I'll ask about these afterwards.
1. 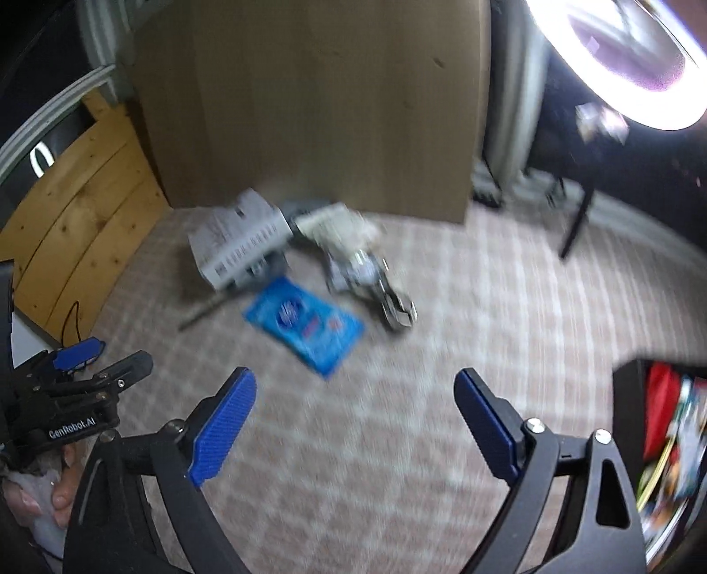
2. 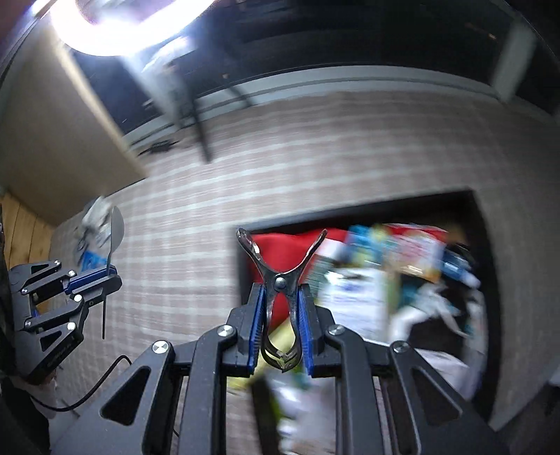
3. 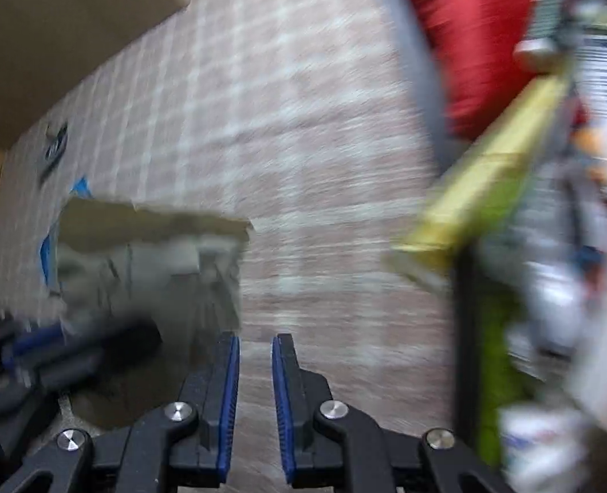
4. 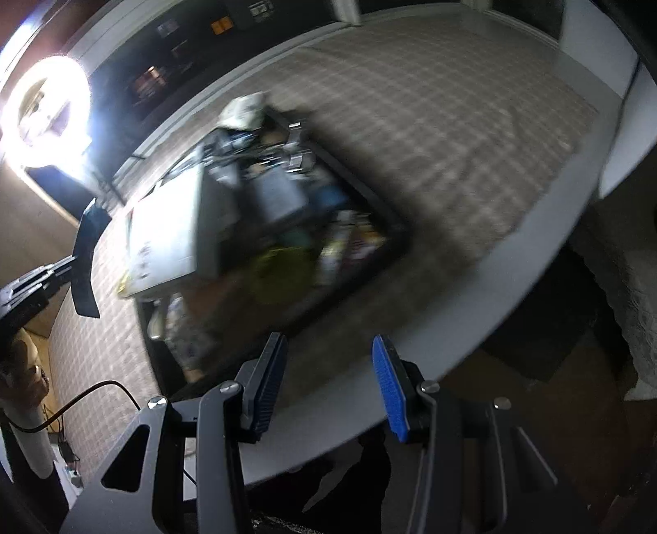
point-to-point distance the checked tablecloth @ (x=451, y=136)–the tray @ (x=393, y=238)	205 millimeters
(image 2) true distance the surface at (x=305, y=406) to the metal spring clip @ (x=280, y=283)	106 millimeters
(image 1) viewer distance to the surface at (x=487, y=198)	343 millimeters
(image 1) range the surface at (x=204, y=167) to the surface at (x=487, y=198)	451 millimeters
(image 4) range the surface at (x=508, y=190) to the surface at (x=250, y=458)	437 millimeters
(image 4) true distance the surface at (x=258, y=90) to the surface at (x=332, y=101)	213 millimeters
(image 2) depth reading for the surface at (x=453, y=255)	177 millimeters
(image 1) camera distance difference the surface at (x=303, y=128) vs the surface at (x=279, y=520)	123 millimeters
